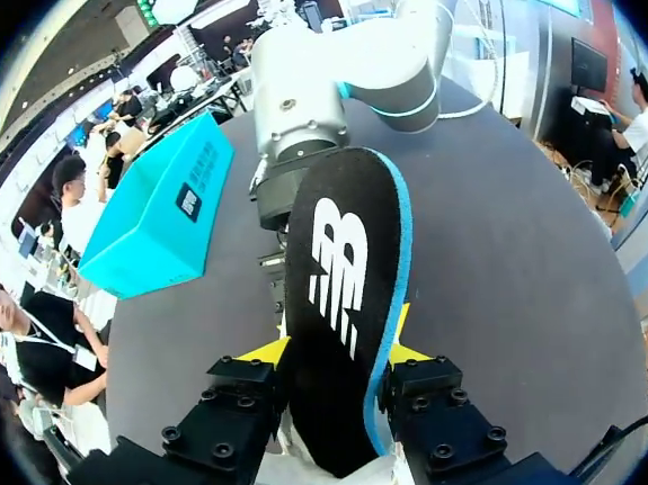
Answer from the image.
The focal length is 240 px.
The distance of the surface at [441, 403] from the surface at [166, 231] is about 354 mm.
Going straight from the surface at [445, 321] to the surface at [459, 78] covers 2297 mm.
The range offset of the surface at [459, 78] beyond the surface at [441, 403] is 1443 mm.
